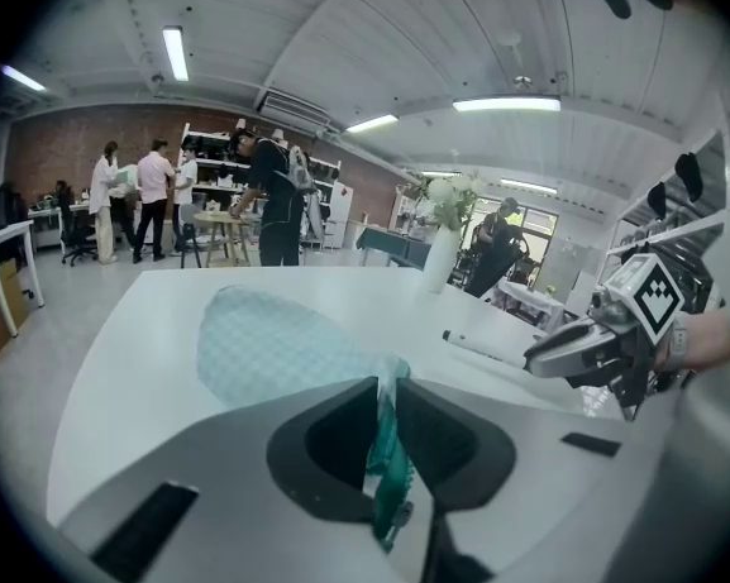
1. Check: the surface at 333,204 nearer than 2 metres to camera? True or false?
false
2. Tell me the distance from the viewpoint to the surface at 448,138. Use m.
2.959
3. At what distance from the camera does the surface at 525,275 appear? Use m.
4.001
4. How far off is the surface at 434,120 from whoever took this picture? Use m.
2.499
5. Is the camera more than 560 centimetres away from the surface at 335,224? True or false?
false
